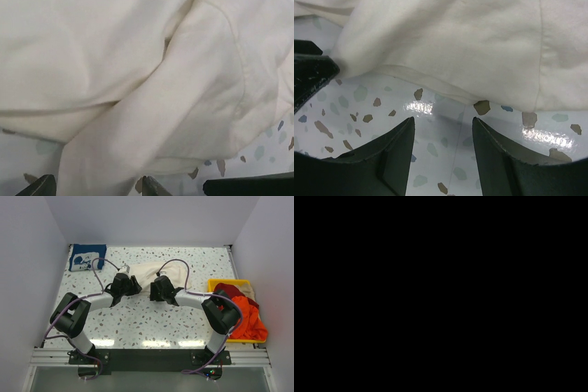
[request] Do you know how far the fingertips are from the cream t-shirt at column 95, row 51? Tell me briefly.
[reply] Close to 3.0 inches.
